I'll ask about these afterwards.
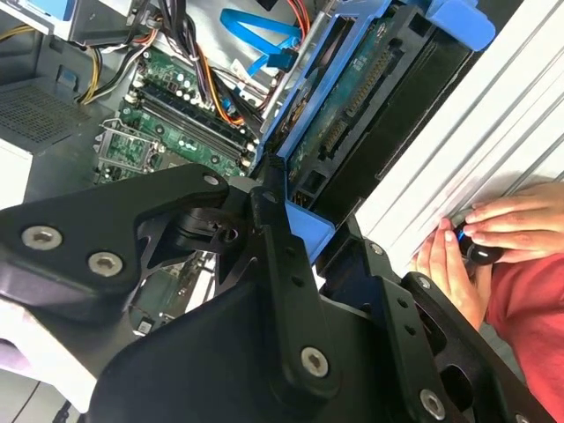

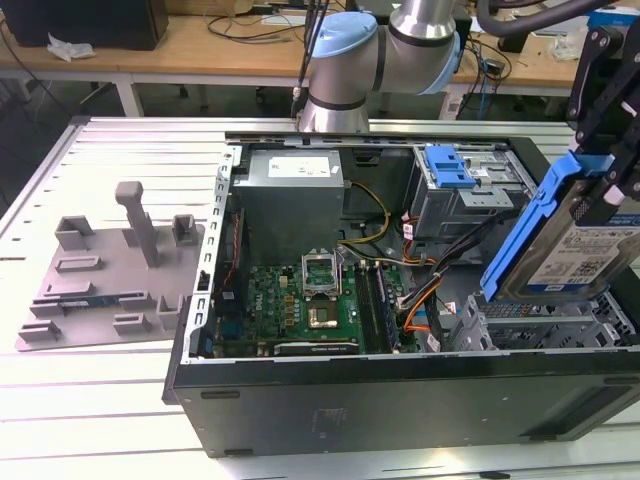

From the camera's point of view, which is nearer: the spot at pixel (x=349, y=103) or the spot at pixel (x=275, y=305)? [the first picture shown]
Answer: the spot at pixel (x=275, y=305)
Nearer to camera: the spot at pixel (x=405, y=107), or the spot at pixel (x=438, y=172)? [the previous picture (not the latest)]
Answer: the spot at pixel (x=405, y=107)
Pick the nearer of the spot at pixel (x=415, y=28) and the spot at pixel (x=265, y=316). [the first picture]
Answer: the spot at pixel (x=265, y=316)
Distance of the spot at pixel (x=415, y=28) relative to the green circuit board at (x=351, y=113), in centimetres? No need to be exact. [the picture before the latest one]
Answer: 3 cm
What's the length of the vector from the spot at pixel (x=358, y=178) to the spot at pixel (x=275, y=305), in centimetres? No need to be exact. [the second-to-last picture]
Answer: 7 cm
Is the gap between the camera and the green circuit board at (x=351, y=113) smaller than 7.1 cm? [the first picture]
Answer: no
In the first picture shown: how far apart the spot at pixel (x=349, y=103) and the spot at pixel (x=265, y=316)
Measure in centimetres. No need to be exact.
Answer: 7 cm
